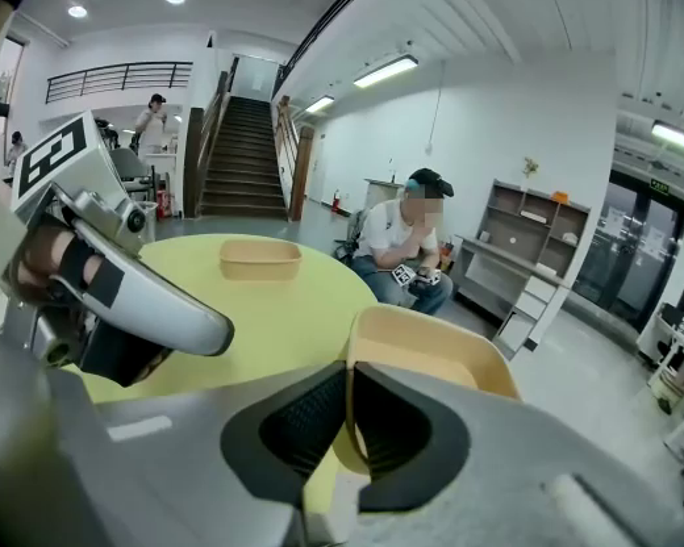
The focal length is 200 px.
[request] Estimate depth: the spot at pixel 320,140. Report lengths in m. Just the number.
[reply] 4.60
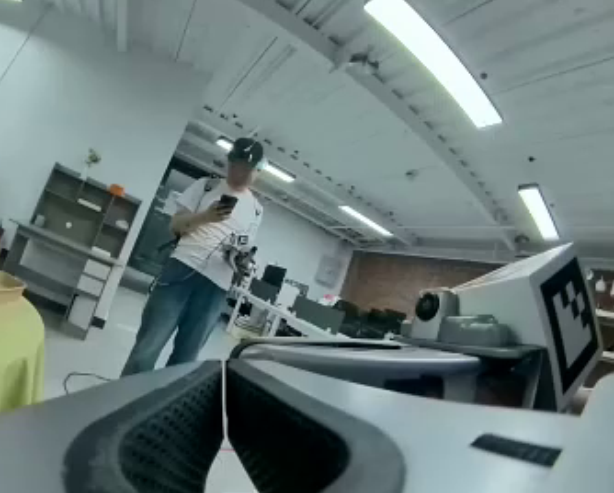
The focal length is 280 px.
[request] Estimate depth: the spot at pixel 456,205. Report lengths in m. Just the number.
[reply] 3.83
